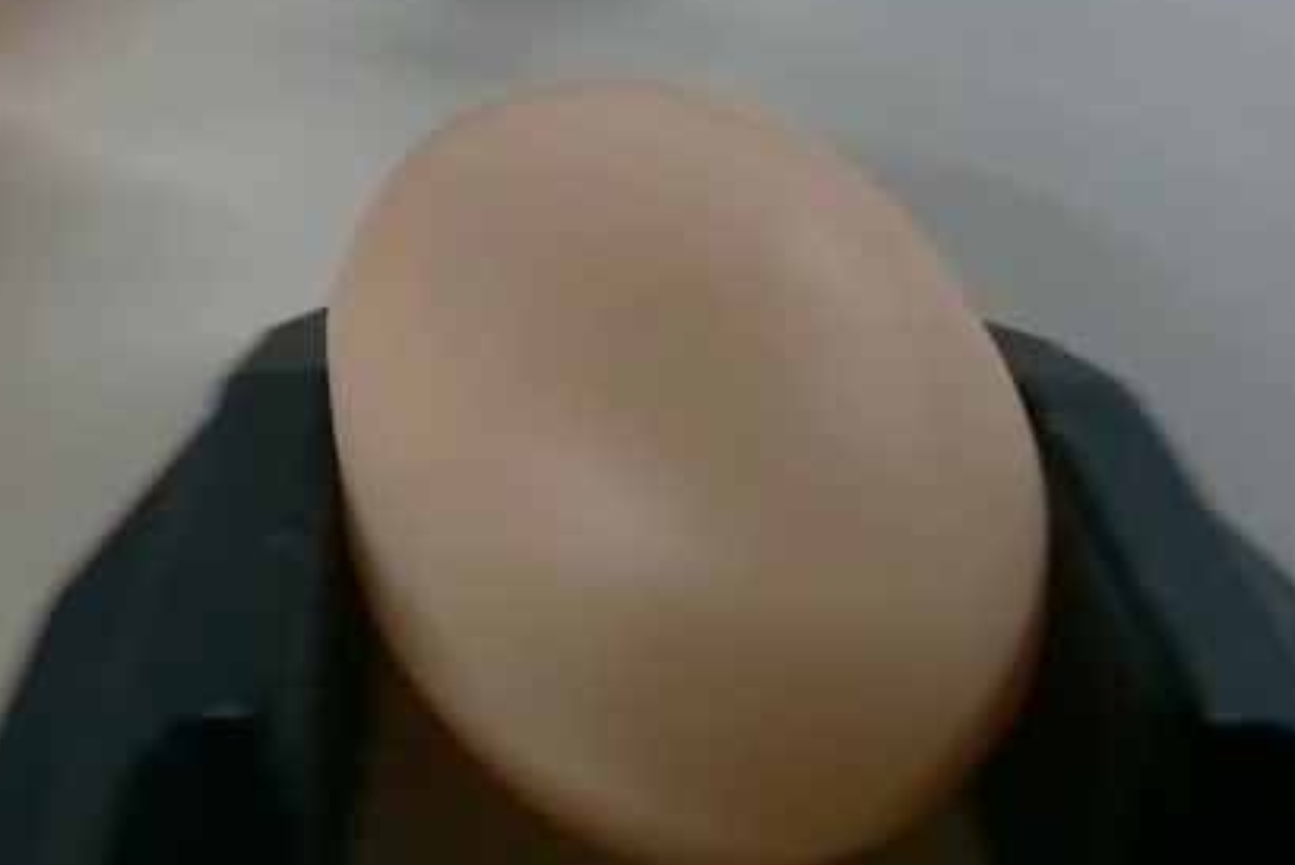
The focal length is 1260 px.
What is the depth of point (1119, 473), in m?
0.070
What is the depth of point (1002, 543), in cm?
6.7
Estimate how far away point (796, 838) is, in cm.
6.3
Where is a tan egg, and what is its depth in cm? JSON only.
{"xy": [688, 454], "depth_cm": 6.6}
